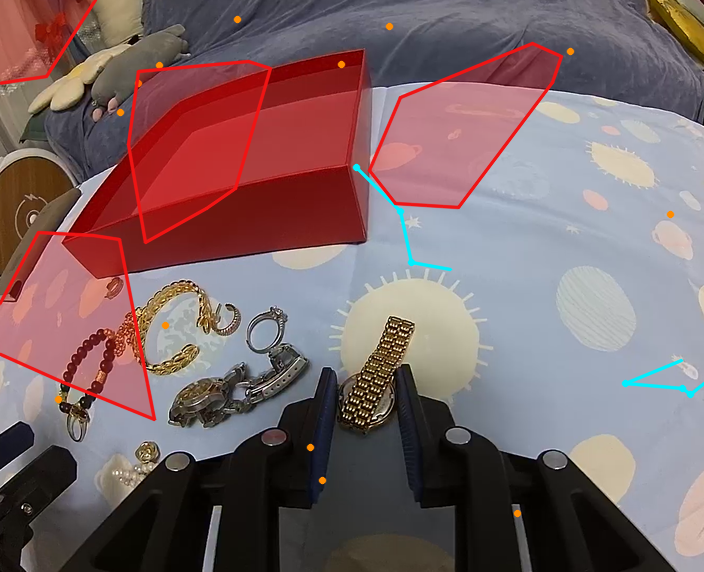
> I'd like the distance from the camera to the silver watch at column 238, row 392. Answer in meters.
Approximately 0.137 m.
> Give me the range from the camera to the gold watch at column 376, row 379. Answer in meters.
Approximately 0.124 m.
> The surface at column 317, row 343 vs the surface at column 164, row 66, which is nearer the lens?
The surface at column 317, row 343.
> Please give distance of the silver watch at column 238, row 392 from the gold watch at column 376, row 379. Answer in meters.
Approximately 0.065 m.
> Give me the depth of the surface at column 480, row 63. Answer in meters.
Approximately 0.557 m.
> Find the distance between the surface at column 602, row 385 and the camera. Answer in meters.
Approximately 0.102 m.
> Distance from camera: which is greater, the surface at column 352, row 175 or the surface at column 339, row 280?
The surface at column 339, row 280.
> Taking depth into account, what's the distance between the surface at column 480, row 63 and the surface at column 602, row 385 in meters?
Approximately 0.730 m.
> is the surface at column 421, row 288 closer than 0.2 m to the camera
Yes.
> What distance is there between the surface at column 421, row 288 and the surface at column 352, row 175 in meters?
Approximately 0.061 m.
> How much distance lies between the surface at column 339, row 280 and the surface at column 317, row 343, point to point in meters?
Approximately 0.036 m.
